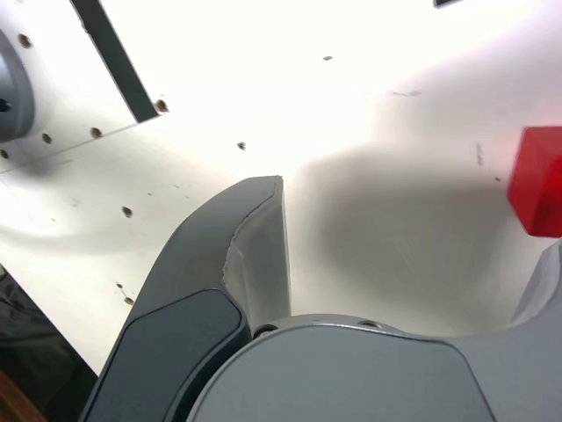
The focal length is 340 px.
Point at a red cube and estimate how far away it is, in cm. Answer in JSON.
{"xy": [540, 180], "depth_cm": 14.9}
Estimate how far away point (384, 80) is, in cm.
17.6
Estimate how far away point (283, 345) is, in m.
0.061
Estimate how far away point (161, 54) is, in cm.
20.4
